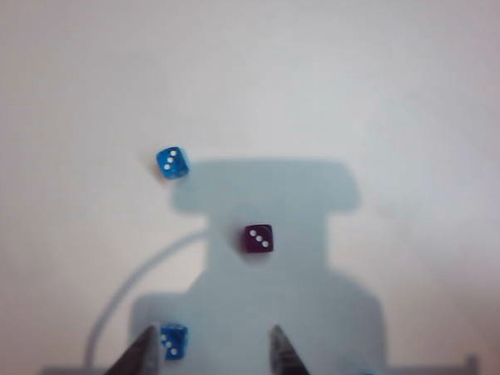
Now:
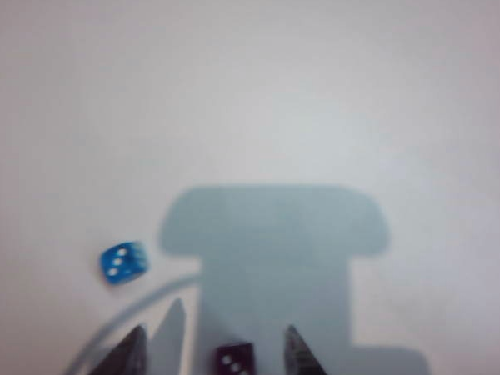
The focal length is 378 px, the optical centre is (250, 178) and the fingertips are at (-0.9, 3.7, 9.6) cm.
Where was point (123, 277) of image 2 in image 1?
[173, 174]
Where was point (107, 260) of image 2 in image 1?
[162, 157]
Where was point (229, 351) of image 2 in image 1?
[254, 227]
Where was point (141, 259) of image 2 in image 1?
[186, 161]
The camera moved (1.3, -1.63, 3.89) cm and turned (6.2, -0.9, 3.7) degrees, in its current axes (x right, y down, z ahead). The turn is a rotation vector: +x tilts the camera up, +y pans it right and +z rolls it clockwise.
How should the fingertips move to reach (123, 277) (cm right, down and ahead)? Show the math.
Match in image 1: (173, 174)
Lens distortion: small
Without the rotation = (173, 174) rotated by (-6.2, 0.9, -3.7) degrees = (180, 220)
Shift in x = 180 - 123 = 57 px
Pixels from centre = 180 - 250 = -70 px
Depth = (focal length * move right - pixels from centre * move ahead) / shift = (378 * 1.3 - (-70) * 3.89) / 57 = (491.4 - (-272.3)) / 57 = 763.7 / 57 = 13.4 cm
Right of the camera = (x - centre x) * depth / focal length = (123 - 250) * 13.4 / 378 = -4.5 cm
Down from the camera = (y - centre y) * depth / focal length = (277 - 178) * 13.4 / 378 = 3.5 cm
Offset = (right, down, depth) - fingertips = (-4.5, 3.5, 13.4) - (-0.9, 3.7, 9.6) = (-3.6, -0.2, 3.8) cm
Between the fingers? no
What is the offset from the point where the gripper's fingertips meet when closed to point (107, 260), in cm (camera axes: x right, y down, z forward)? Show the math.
Match in image 1: (162, 157)
Lens distortion: small
Without the rotation = (162, 157) rotated by (-6.2, 0.9, -3.7) degrees = (168, 203)
Shift in x = 168 - 107 = 61 px
Pixels from centre = 168 - 250 = -82 px
Depth = (focal length * move right - pixels from centre * move ahead) / shift = (378 * 1.3 - (-82) * 3.89) / 61 = (491.4 - (-318.98)) / 61 = 810.38 / 61 = 13.3 cm
Right of the camera = (x - centre x) * depth / focal length = (107 - 250) * 13.3 / 378 = -5.0 cm
Down from the camera = (y - centre y) * depth / focal length = (260 - 178) * 13.3 / 378 = 2.9 cm
Offset = (right, down, depth) - fingertips = (-5.0, 2.9, 13.3) - (-0.9, 3.7, 9.6) = (-4.1, -0.8, 3.7) cm
Between the fingers? no
